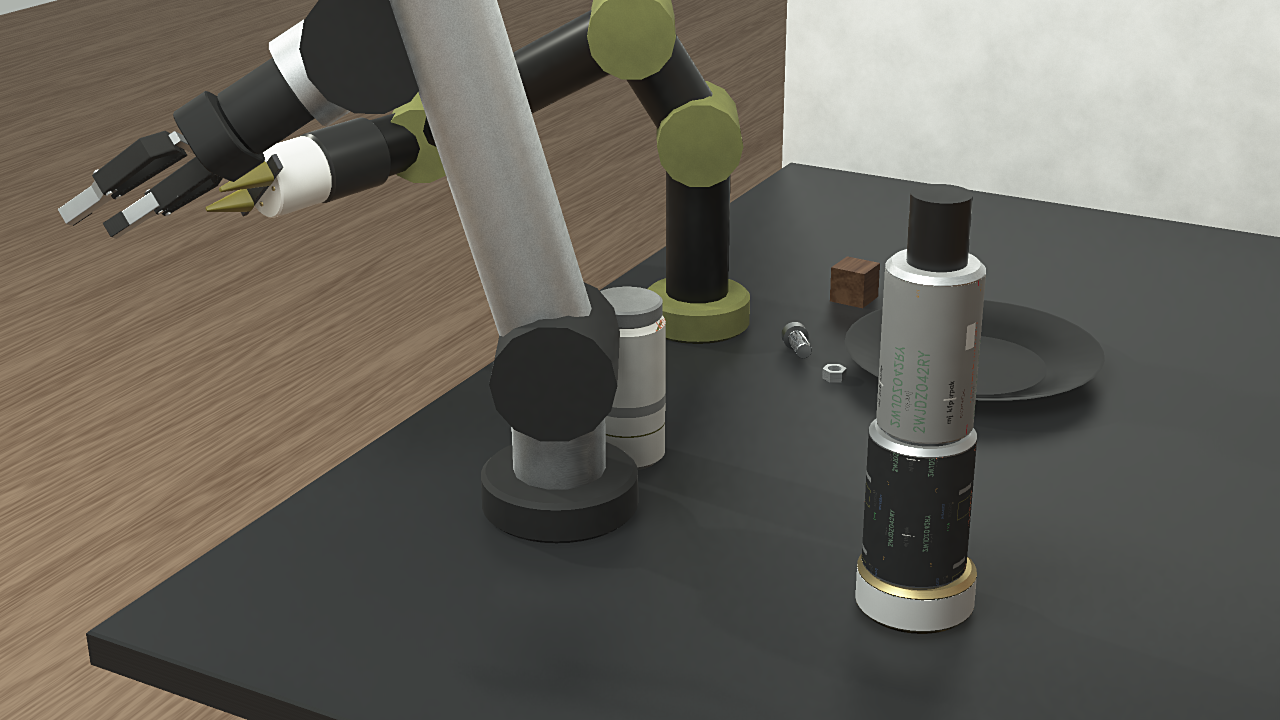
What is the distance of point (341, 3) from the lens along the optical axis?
48.69 inches

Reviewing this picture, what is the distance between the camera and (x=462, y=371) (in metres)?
3.403

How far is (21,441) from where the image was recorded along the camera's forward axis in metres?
3.131

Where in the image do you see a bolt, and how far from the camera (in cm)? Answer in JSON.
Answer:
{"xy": [797, 339], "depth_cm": 167.2}

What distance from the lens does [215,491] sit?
9.701 ft

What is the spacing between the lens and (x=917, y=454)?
3.877 ft

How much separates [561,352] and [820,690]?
31.4cm

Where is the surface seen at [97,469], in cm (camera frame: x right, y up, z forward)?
(-93.4, -18.9, 303.1)

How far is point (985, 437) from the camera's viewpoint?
1.523 meters

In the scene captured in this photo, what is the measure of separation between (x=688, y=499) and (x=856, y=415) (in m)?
0.218

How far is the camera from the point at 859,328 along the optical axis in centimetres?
169.5

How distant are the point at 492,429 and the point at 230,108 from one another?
39.4 cm

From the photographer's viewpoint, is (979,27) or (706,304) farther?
(979,27)

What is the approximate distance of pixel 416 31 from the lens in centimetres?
122.4

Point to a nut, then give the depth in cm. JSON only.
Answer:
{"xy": [834, 373], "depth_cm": 162.4}

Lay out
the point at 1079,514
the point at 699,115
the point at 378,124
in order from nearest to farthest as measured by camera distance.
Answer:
the point at 1079,514 → the point at 699,115 → the point at 378,124

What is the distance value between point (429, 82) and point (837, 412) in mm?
521

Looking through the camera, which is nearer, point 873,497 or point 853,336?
point 873,497

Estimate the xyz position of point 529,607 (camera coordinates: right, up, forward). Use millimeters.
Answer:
(-80, -179, 1273)
